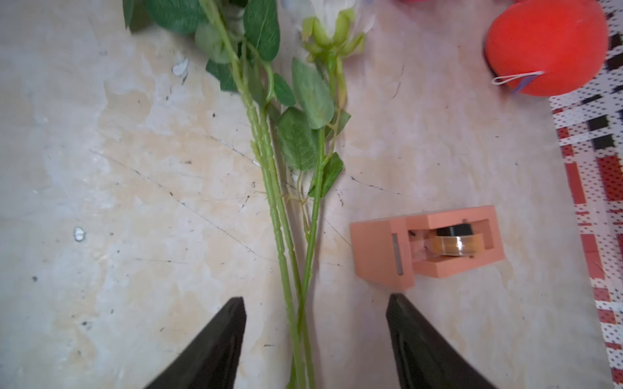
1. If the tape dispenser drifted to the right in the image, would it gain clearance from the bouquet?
yes
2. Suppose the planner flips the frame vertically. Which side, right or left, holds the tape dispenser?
right
